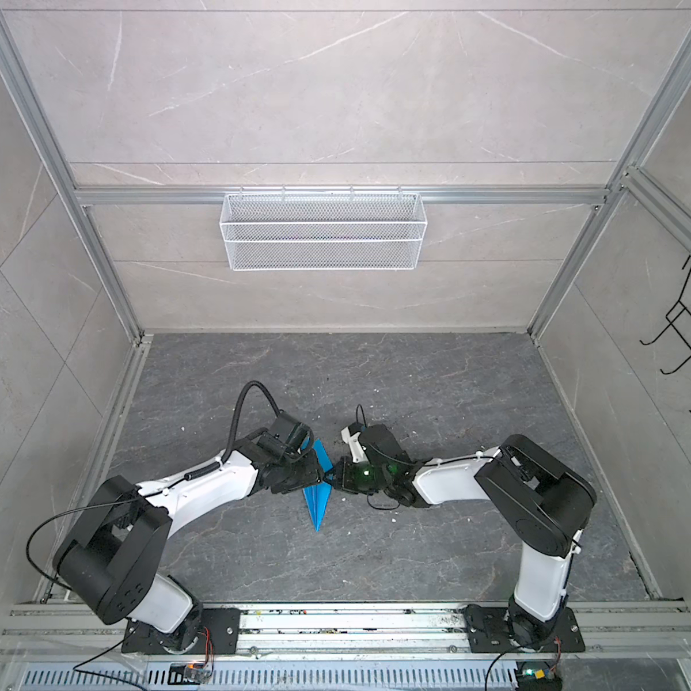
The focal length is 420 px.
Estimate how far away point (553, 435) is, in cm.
102.1
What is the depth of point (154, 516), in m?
0.451
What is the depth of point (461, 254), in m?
1.083
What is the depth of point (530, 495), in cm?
50.6
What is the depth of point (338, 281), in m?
1.148
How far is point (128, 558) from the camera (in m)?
0.434
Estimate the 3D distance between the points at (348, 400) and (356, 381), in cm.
7.0
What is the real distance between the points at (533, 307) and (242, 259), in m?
0.843
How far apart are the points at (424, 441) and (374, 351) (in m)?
0.308
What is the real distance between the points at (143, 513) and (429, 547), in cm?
61.0
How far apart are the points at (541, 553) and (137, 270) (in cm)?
107.6
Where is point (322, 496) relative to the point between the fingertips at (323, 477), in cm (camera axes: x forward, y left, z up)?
-2.6, 0.3, -3.3
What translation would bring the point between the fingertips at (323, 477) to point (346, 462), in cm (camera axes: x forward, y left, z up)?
-8.4, -4.5, 5.3
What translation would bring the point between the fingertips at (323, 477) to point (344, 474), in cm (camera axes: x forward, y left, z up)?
-9.9, -4.0, 3.2
